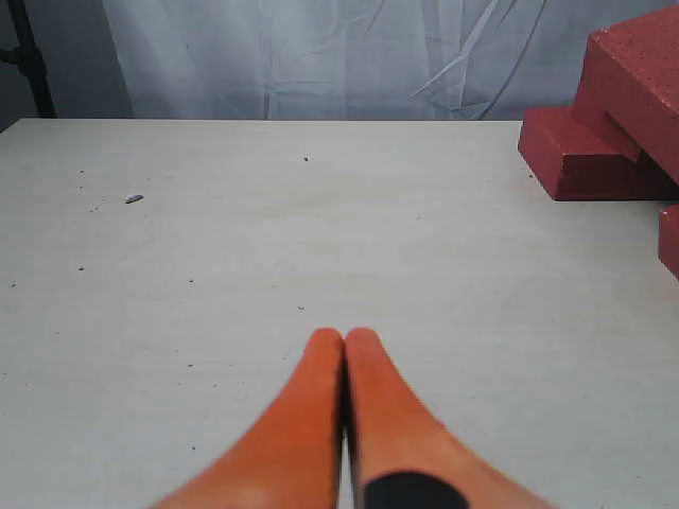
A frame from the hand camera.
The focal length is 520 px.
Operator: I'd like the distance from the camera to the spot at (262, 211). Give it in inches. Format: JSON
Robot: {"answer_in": 19.5}
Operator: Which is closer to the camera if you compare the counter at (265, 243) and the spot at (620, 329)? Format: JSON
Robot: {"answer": "spot at (620, 329)"}
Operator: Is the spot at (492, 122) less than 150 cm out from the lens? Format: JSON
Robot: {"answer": true}
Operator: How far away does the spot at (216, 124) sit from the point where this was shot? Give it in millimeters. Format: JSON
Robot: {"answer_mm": 670}
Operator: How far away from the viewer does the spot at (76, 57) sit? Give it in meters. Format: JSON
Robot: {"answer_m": 0.706}
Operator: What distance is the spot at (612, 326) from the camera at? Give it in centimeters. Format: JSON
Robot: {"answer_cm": 36.6}
